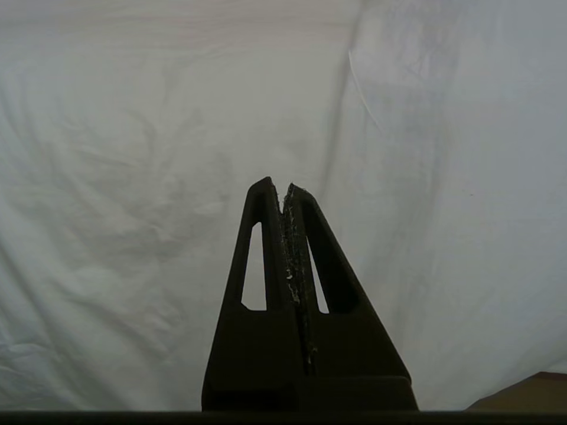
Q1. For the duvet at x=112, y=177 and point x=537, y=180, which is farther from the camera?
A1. duvet at x=112, y=177

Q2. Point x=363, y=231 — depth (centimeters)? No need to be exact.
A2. 30

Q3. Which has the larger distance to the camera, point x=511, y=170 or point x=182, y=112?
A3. point x=182, y=112

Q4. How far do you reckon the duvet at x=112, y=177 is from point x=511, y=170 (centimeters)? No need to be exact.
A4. 31

